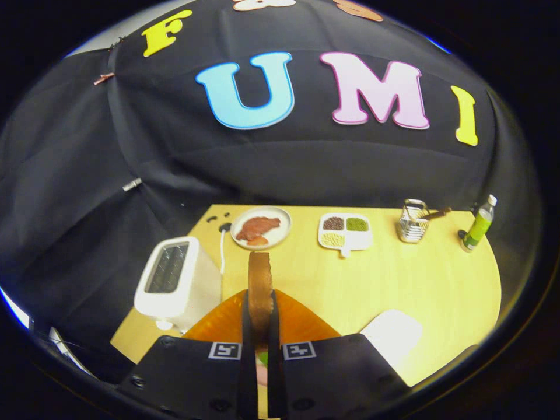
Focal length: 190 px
Operator: pixel (221, 130) or pixel (385, 309) nearer to camera
Robot: pixel (385, 309)
Operator: pixel (331, 304) or pixel (212, 240) nearer to camera
Robot: pixel (331, 304)
Operator: pixel (422, 212) or the desk at (410, 286) nearer to camera
Robot: the desk at (410, 286)
Operator: What distance is pixel (302, 114) from the camera at?
Robot: 20.8 inches
Operator: Where along the depth axis is pixel (164, 100), counting from the camera?
Robot: 20.9 inches
Operator: If you measured straight from pixel (331, 304) to the desk at (410, 286) with a ruler, what would you get?
Robot: 8.3 inches
Operator: Could you tell me how far apart pixel (302, 114) and pixel (221, 130) really are?
Robot: 11.4 inches
